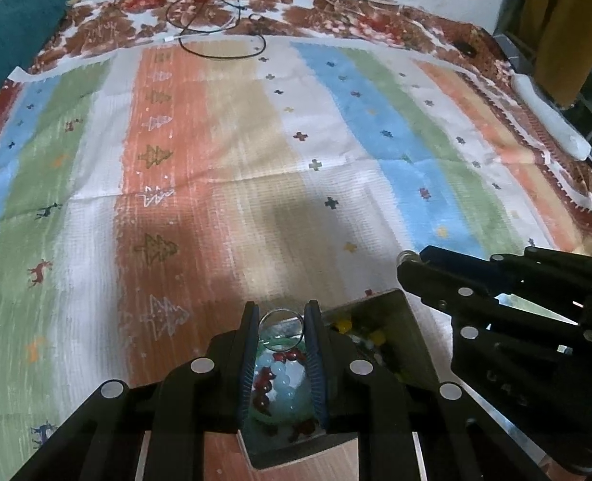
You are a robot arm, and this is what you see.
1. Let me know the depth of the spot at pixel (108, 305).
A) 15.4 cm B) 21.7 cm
B)
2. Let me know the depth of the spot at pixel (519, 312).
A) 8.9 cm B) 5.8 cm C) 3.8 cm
A)
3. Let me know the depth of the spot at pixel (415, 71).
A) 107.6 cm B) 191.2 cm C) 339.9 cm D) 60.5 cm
D)
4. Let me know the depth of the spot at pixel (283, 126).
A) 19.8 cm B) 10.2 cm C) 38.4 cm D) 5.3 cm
C)
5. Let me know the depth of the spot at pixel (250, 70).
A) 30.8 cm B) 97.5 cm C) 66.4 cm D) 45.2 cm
D)
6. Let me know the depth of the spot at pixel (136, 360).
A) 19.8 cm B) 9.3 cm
A)
